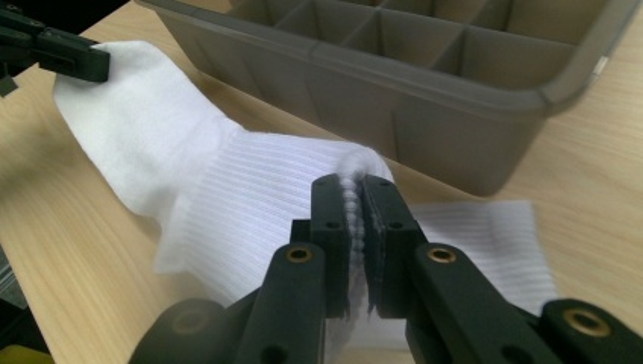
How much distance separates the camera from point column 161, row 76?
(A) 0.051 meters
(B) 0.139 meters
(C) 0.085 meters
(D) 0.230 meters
D
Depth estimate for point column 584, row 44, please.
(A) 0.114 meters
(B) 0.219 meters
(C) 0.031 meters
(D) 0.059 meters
A
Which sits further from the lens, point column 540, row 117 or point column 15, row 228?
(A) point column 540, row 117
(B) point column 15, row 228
B
